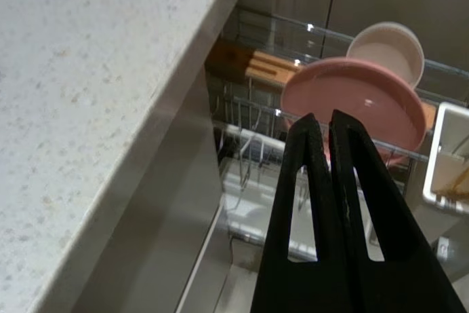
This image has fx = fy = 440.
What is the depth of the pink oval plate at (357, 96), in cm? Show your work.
True size ≈ 17.9 cm
Edge pixels: (292, 76), (423, 116)
Size in pixels = √((423 - 292)² + (116 - 76)²) = 137 px
Depth = focal length × true size / size in pixels = 440 × 17.9 / 137 = 57.5 cm
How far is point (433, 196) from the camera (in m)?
0.56
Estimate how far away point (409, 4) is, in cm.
73.0
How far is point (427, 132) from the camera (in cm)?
60.9
